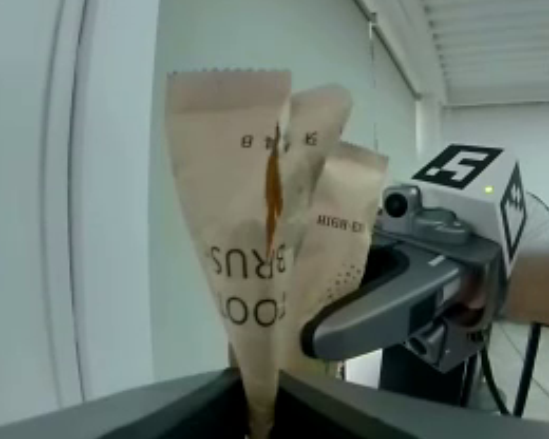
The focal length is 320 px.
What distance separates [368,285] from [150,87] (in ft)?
1.194

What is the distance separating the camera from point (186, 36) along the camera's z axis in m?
0.680

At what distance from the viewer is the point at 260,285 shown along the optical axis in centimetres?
8.7

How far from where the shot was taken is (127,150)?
0.361 meters

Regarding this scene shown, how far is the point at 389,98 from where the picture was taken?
7.748ft

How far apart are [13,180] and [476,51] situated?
3.941 meters

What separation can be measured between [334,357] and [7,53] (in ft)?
1.356

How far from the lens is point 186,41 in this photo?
2.232ft

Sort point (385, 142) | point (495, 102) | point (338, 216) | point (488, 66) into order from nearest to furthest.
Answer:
1. point (338, 216)
2. point (385, 142)
3. point (488, 66)
4. point (495, 102)

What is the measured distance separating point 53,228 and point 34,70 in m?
0.183

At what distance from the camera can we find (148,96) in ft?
1.248

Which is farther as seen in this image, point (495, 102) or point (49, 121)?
point (495, 102)

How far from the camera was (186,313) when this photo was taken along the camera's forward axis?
0.720 meters

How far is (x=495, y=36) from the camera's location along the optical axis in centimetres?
252.4

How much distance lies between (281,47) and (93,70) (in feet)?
2.838

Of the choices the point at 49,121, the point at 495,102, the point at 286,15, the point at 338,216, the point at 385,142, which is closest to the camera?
the point at 338,216

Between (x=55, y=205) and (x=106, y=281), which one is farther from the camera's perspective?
(x=106, y=281)

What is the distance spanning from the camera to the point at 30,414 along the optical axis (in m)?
0.273

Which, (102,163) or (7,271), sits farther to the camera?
(102,163)

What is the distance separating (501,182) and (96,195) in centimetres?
38.2

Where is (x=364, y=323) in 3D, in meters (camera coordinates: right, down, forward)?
(0.047, 0.054, 0.161)

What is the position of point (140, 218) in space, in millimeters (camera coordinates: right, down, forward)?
(-169, -1, 380)

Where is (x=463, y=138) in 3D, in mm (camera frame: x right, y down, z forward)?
(2664, -1127, 4123)
